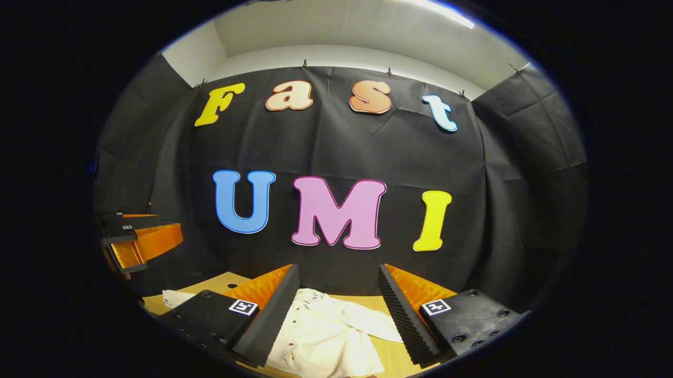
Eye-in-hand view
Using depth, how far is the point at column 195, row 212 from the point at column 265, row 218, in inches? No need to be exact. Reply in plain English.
The Euclidean distance from the point at column 195, row 212 to the point at column 265, row 218 measures 17 inches.
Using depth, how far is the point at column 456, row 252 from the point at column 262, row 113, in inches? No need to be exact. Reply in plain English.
The Euclidean distance from the point at column 456, row 252 to the point at column 262, row 113 measures 51 inches.
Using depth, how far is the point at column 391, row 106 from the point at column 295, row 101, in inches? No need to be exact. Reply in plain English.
The Euclidean distance from the point at column 391, row 106 to the point at column 295, row 101 measures 20 inches.
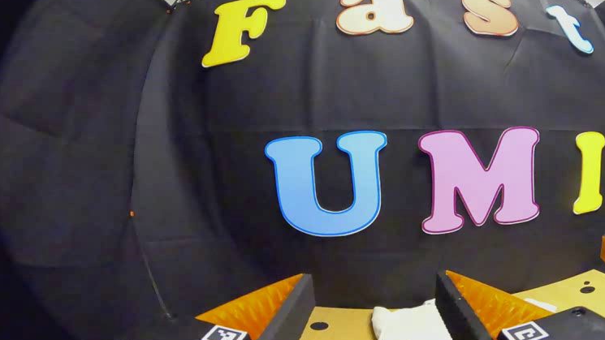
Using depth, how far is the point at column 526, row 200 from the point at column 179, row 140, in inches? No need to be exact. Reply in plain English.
The Euclidean distance from the point at column 526, row 200 to the point at column 179, row 140 measures 43 inches.
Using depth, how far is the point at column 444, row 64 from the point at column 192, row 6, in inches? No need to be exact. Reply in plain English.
The Euclidean distance from the point at column 444, row 64 to the point at column 192, row 6 measures 43 inches.
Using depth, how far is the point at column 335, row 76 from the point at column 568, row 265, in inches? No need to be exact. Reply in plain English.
The Euclidean distance from the point at column 335, row 76 to the point at column 568, row 265 measures 41 inches.
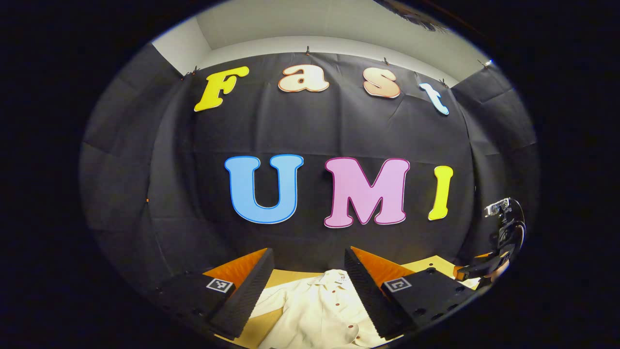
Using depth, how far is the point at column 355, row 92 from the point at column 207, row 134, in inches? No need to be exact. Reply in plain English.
The Euclidean distance from the point at column 355, row 92 to the point at column 207, row 134 measures 29 inches.
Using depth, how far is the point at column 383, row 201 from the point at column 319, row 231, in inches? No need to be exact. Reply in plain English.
The Euclidean distance from the point at column 383, row 201 to the point at column 319, row 231 measures 12 inches.
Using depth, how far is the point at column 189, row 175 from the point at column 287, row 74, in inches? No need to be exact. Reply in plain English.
The Euclidean distance from the point at column 189, row 175 to the point at column 287, row 74 measures 30 inches.
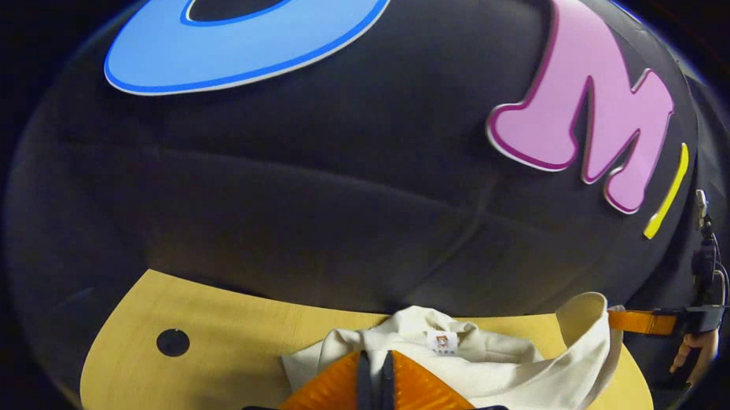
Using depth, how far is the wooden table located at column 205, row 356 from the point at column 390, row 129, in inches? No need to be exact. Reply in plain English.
The Euclidean distance from the wooden table located at column 205, row 356 to the point at column 390, row 129 measures 15 inches.
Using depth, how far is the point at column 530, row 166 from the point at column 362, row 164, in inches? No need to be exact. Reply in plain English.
The Euclidean distance from the point at column 530, row 166 to the point at column 362, row 164 measures 7 inches.
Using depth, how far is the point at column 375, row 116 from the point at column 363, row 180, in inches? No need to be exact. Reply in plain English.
The Euclidean distance from the point at column 375, row 116 to the point at column 363, row 180 measures 3 inches.
